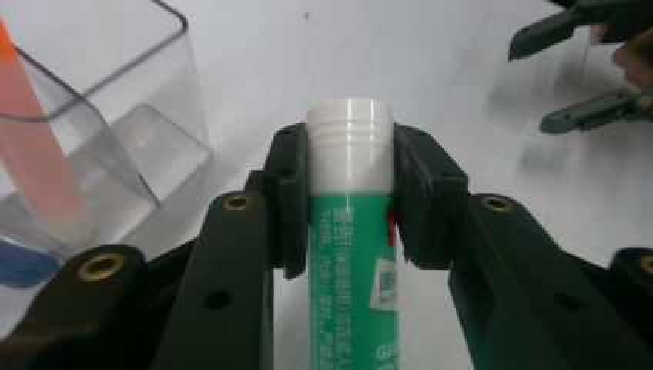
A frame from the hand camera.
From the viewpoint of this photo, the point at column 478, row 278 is 7 cm away.
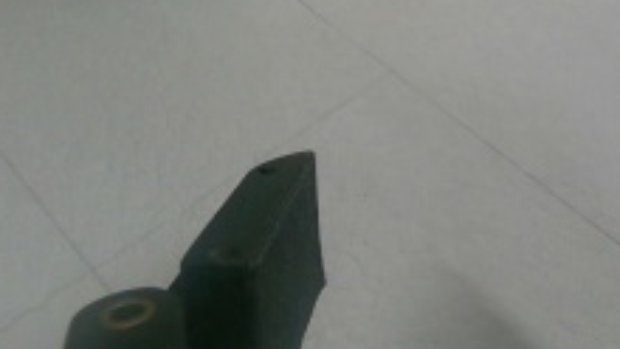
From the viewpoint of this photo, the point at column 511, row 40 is 18 cm away.
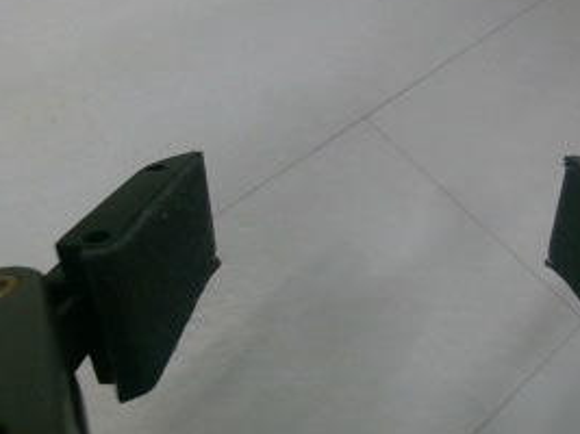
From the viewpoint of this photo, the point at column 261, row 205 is 15 cm away.
